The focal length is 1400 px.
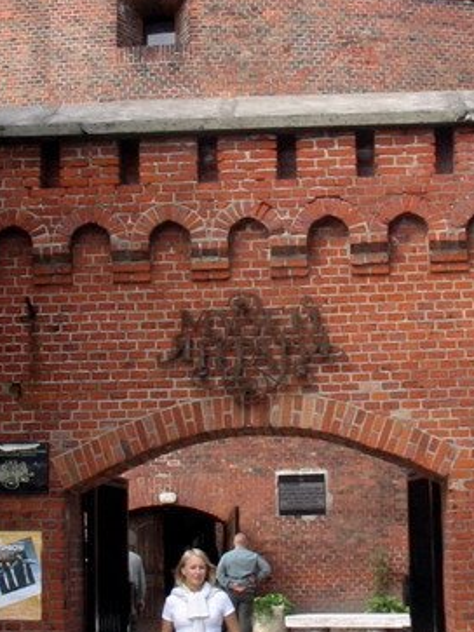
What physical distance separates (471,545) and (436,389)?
1208mm

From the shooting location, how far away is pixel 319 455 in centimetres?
2034

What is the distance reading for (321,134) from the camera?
10959 mm

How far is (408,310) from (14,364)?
3.08 metres

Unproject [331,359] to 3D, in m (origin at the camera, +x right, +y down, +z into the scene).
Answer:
(0.73, 0.33, 10.74)

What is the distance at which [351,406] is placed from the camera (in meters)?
10.7

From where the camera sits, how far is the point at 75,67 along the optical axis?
19875 millimetres

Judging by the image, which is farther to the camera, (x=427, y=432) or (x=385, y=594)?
(x=385, y=594)

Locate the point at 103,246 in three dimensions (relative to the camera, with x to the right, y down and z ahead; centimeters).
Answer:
(-105, -55, 1110)

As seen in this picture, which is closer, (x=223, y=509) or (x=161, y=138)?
(x=161, y=138)

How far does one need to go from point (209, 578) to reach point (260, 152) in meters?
3.43

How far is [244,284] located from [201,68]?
367 inches

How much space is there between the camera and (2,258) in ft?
36.6

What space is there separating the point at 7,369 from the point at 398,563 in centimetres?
1070

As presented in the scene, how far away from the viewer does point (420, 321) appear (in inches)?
424

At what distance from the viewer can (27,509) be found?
35.5 ft

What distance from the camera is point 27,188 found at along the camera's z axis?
1115 centimetres

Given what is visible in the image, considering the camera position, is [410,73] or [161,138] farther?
[410,73]

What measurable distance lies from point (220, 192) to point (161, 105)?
106cm

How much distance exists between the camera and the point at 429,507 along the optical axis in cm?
1168

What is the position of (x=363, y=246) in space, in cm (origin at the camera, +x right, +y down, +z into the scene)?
(98, -54, 1082)
